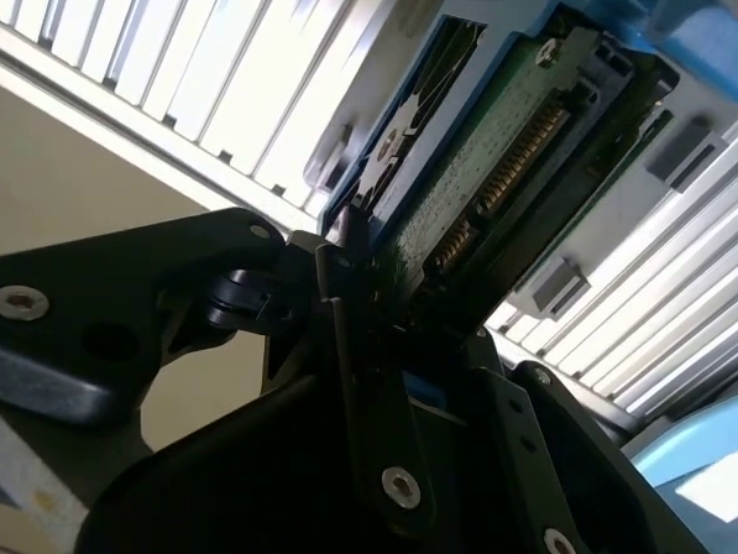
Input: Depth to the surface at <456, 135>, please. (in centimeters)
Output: 12.7 cm
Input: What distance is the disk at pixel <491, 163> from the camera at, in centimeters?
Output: 10.5 cm
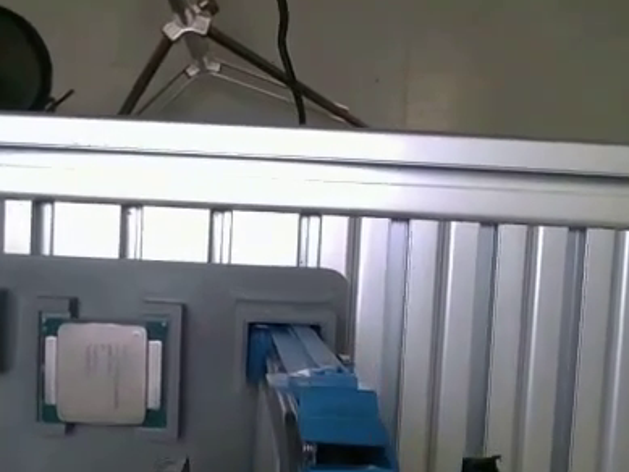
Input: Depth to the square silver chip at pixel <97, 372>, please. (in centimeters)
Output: 25.7 cm
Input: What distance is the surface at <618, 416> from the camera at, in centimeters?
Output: 30.0 cm
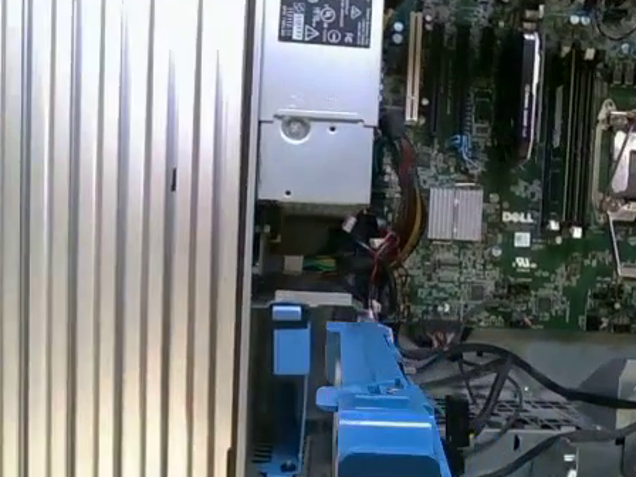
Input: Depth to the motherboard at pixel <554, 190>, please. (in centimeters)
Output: 47.6 cm
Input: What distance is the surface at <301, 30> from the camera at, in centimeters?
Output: 32.4 cm
